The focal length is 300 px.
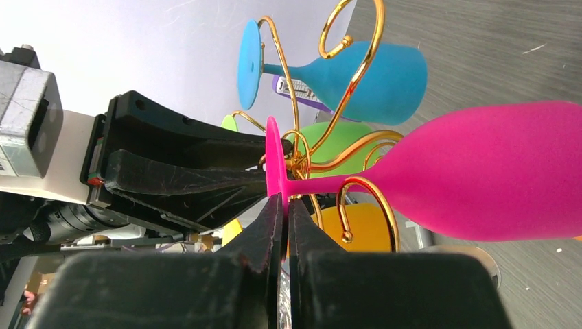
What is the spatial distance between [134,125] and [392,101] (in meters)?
0.222

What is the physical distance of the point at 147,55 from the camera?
66.6 cm

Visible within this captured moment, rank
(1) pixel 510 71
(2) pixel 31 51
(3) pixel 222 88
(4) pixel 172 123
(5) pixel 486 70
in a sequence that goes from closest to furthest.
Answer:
(2) pixel 31 51 < (4) pixel 172 123 < (1) pixel 510 71 < (5) pixel 486 70 < (3) pixel 222 88

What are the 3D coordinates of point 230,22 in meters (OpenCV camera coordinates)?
(-0.146, -0.333, 0.689)

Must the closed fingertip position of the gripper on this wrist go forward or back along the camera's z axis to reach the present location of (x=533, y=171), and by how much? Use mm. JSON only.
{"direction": "back", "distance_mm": 29}

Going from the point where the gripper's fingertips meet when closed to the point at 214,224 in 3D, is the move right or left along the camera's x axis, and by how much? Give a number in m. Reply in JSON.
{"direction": "left", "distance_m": 0.058}

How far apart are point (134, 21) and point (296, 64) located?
1.287 ft

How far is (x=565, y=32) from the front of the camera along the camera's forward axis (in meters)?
0.335

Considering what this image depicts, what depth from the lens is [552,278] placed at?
338 mm

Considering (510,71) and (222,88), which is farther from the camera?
(222,88)

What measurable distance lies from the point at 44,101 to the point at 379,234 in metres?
0.298

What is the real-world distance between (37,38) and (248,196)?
0.650 m

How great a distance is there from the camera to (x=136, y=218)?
19.3cm

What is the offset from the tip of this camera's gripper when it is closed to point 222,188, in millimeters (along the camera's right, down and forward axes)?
(-47, -1, 62)

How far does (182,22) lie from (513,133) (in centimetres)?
69.6

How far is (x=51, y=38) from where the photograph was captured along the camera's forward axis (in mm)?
587

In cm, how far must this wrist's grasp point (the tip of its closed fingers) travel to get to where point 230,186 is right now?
7.5

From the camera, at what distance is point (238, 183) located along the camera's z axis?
205mm

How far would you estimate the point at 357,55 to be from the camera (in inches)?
10.89

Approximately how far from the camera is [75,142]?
174mm

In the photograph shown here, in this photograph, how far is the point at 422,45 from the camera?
0.514 m

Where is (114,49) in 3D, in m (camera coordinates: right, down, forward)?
(-0.385, -0.251, 0.636)

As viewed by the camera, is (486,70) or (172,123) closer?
(172,123)

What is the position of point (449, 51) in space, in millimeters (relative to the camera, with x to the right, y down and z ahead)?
(249, -180, 466)

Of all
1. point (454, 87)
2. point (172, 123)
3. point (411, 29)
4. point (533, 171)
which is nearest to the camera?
point (533, 171)

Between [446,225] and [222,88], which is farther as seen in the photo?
[222,88]

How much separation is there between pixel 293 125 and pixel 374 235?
632 mm
